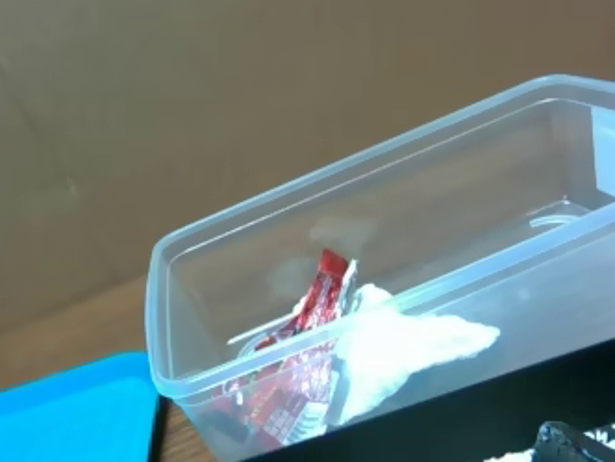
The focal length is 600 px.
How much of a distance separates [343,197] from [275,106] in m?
0.184

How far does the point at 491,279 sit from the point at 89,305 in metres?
0.462

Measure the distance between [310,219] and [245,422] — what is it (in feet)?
0.622

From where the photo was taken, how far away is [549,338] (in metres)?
0.307

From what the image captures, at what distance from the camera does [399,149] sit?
0.442 metres

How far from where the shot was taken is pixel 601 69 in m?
0.637

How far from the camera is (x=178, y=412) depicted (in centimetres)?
41.2

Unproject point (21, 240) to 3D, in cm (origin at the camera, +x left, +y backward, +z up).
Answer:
(29.8, -59.6, -1.0)

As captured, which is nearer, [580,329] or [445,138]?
[580,329]

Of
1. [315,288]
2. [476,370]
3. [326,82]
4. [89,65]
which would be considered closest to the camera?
[476,370]

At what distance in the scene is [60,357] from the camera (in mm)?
540

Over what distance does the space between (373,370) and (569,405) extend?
94 mm

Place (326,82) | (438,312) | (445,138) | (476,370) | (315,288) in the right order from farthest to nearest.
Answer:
(326,82)
(445,138)
(315,288)
(476,370)
(438,312)

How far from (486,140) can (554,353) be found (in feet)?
0.623

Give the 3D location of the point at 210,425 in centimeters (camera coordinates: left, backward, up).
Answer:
(4.7, -28.4, -9.3)

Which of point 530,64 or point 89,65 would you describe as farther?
point 530,64

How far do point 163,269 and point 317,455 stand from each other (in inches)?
6.84

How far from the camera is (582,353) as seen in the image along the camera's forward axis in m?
0.290

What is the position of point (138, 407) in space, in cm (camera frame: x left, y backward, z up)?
(12.6, -43.2, -13.0)

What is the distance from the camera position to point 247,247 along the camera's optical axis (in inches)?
17.37

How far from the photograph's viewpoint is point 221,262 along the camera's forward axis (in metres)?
0.440

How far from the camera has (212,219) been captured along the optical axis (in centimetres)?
42.8

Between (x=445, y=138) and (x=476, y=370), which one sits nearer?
(x=476, y=370)
